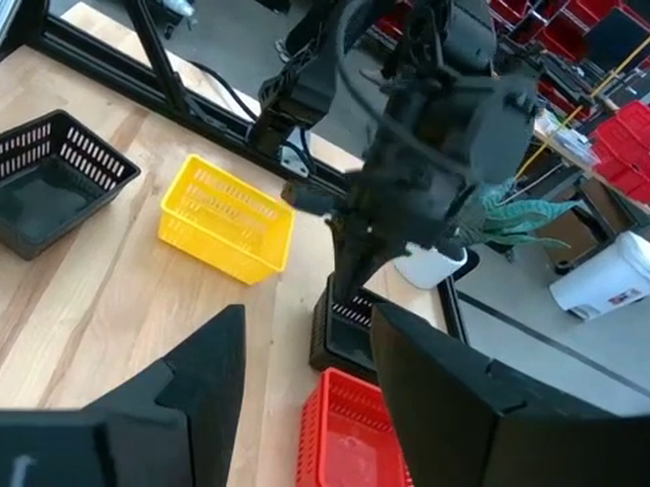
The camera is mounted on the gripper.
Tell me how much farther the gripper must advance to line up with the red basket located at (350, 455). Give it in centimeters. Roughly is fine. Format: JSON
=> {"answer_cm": 24}
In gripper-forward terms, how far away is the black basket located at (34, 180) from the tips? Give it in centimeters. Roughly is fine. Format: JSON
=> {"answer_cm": 36}
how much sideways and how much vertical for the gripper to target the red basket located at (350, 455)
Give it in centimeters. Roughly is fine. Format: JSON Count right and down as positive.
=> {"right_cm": 8, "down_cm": 30}
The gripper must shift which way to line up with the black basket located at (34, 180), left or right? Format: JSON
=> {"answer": "left"}
